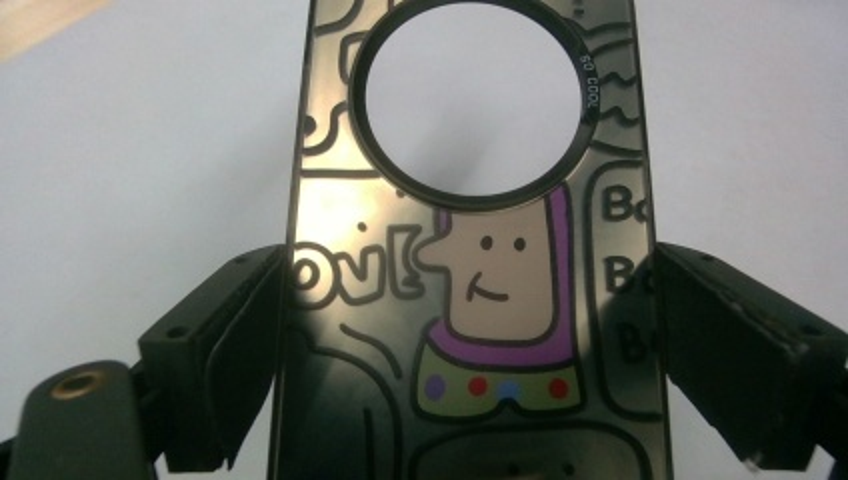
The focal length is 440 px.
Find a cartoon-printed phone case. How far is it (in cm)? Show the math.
Pixel: (473, 365)
Edges: (289, 240), (651, 240)
Size in pixels = 651 - 289 = 362 px
True size ≈ 6.9 cm
Depth = focal length · true size / size in pixels = 440 · 6.9 / 362 = 8.4 cm
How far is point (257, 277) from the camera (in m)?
0.076
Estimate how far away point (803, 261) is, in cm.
15.4
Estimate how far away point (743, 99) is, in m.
0.194
